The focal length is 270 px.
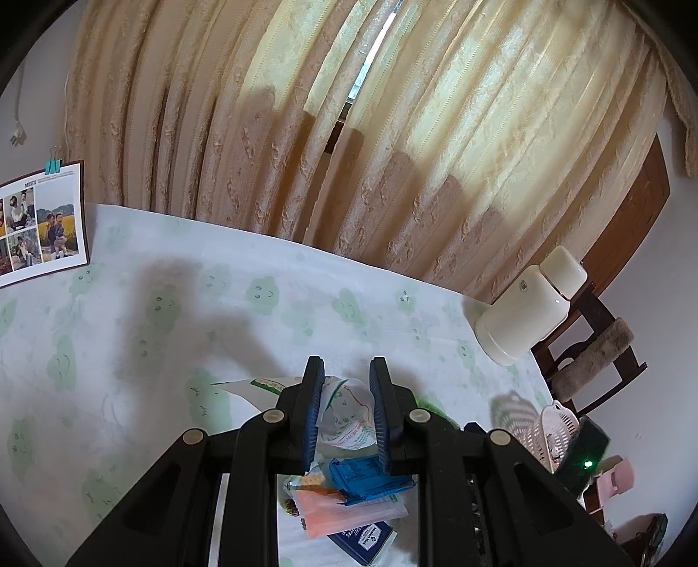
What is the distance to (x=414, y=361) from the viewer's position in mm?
372

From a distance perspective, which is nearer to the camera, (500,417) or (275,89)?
(500,417)

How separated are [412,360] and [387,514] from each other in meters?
0.222

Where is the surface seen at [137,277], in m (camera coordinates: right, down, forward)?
(-0.271, -0.024, 0.268)

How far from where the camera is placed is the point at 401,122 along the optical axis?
57.7cm

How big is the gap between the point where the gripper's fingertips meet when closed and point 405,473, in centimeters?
6.9

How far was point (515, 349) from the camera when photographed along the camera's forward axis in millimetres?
429

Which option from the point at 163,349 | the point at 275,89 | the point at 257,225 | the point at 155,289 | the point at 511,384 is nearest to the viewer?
the point at 163,349

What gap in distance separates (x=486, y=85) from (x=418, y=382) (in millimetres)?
803

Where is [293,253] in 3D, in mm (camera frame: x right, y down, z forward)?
(-80, -63, 387)

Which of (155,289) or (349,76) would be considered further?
(349,76)

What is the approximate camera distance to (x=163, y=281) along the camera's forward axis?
28.4 centimetres

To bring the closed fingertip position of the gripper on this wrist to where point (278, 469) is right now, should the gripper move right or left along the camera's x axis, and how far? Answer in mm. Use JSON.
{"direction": "left", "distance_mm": 20}

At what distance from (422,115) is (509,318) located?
0.643m

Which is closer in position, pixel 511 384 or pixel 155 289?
pixel 155 289

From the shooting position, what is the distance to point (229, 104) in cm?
51.4

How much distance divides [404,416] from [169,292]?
1.029 feet

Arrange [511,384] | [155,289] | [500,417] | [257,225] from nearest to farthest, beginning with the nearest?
[155,289]
[500,417]
[511,384]
[257,225]

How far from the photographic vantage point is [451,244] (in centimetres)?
93.0

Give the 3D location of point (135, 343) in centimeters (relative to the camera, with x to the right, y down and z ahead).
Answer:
(-22.7, 5.1, 21.8)

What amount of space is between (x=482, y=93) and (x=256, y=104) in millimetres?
652

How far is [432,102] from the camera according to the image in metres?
0.630

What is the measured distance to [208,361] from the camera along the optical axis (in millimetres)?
250

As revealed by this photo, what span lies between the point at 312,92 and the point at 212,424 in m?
0.743

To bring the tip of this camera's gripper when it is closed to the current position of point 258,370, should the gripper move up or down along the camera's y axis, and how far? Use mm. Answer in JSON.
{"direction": "down", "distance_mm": 44}

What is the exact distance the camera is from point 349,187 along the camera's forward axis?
74.8 centimetres

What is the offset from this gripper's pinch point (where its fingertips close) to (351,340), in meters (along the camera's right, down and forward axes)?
(0.006, 0.024, 0.221)
